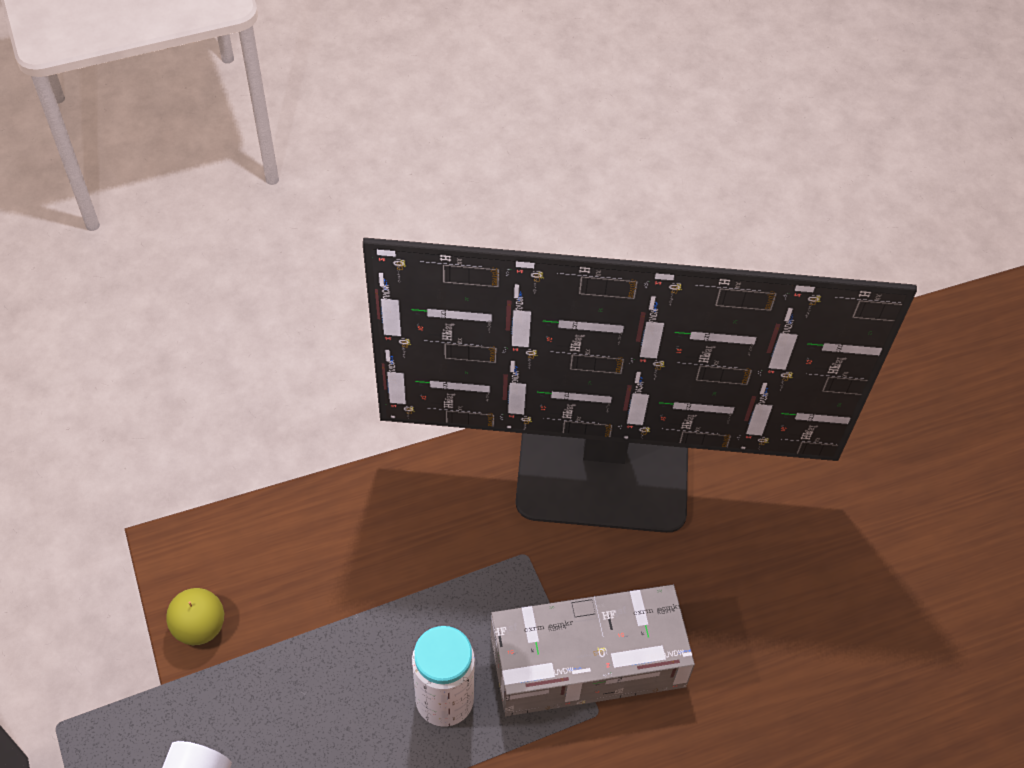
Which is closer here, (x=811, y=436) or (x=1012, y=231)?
(x=811, y=436)

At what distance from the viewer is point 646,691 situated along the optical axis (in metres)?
1.616

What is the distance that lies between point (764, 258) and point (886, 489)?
110.8 centimetres

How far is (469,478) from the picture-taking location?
1776mm

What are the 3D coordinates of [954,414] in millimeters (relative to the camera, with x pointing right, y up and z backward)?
(600, -41, -1851)

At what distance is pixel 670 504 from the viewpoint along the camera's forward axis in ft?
5.750

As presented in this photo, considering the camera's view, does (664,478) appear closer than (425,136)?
Yes

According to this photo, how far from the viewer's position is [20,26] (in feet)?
8.114

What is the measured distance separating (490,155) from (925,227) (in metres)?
0.934

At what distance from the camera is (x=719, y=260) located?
281.3 cm

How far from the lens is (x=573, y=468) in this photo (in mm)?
1777

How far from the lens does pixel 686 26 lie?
3187mm

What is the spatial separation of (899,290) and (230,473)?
4.763ft

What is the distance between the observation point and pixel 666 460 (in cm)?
178.8

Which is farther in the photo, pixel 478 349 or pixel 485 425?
pixel 485 425

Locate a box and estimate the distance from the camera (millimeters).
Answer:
[590, 650], 1573 millimeters

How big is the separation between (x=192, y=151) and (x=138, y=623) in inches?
42.66

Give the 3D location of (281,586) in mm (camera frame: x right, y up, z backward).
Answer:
(-284, -250, -1686)
